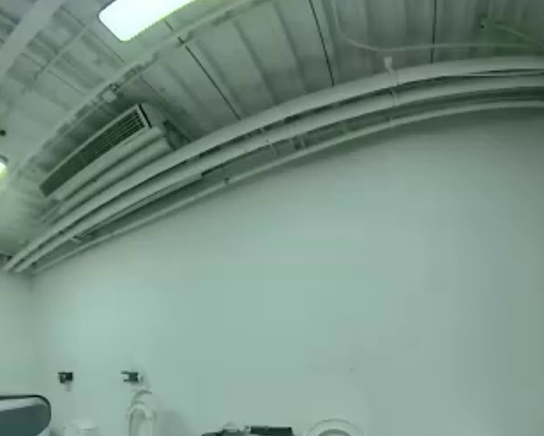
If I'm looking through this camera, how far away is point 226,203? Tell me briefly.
Measured from the camera, point 226,203 is 209 cm away.

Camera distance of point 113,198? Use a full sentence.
Seen from the camera, point 113,198 lies at a depth of 205 cm.

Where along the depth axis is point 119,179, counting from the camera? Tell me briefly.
The range from the camera to point 119,179 is 190 cm.

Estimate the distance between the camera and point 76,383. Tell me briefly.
Along the camera's viewing axis, point 76,383 is 186 cm out.

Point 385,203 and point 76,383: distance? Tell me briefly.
The distance from point 385,203 to point 76,383 is 316 cm.

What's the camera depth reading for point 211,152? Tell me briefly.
The picture puts point 211,152 at a depth of 189 cm.

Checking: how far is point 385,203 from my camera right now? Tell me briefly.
Point 385,203 has a depth from the camera of 172 cm.

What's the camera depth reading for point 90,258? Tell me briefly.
The camera's distance to point 90,258 comes out to 242 cm.

